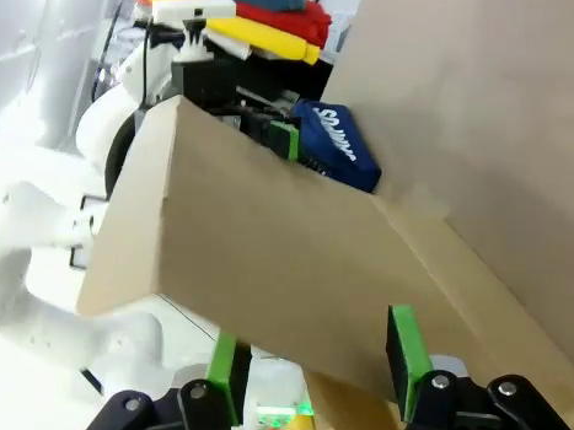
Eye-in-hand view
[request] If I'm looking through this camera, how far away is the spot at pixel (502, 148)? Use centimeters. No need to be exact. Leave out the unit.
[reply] 35
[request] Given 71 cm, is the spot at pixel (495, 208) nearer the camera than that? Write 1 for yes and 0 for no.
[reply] 1
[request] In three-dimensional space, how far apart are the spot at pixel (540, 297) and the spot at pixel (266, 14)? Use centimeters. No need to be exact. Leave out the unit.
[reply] 155
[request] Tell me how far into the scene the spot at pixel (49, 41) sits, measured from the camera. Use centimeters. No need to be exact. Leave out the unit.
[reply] 375
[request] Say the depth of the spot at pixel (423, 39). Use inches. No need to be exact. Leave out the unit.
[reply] 20
